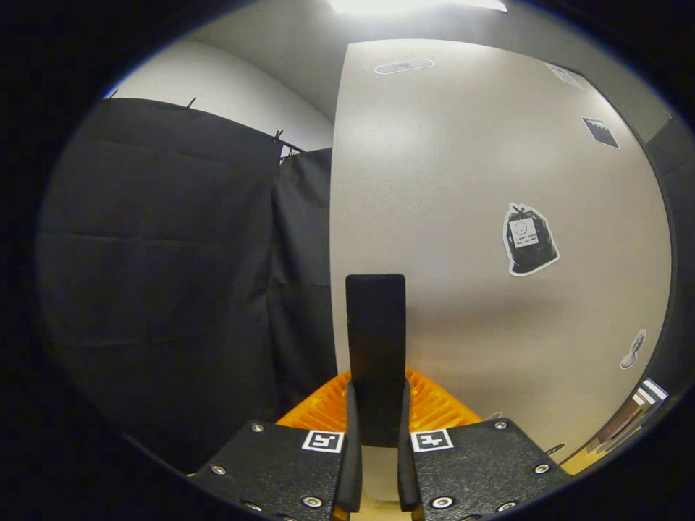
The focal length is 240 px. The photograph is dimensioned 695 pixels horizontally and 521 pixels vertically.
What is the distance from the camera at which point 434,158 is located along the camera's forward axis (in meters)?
0.152

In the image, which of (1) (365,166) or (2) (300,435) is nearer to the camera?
(2) (300,435)

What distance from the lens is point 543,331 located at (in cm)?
11.3

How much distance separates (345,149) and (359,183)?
45mm

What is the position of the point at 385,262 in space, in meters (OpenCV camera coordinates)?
(0.027, 0.001, 0.163)

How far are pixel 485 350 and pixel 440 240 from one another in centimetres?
9.6

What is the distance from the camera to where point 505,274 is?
13.0 cm

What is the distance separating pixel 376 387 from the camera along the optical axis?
0.120 metres

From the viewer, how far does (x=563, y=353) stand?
0.102 meters

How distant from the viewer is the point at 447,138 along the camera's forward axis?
0.486 ft

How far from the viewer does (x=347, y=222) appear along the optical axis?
0.585ft

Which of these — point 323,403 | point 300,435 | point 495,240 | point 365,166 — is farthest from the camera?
point 365,166

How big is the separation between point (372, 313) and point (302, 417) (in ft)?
0.243

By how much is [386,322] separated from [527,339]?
107 millimetres

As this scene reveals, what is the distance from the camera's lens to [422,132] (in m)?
0.157

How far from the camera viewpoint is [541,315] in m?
0.115

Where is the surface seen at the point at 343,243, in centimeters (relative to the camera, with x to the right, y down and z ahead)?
(-0.3, -1.5, 17.9)

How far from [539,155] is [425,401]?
0.695ft

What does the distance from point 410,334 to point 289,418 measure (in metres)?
0.104

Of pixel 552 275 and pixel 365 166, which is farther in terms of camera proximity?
pixel 365 166

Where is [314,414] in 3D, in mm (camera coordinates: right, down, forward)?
(-19, 85, 90)

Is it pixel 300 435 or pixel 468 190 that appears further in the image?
pixel 468 190

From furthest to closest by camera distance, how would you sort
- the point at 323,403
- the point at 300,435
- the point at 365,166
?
the point at 365,166
the point at 323,403
the point at 300,435
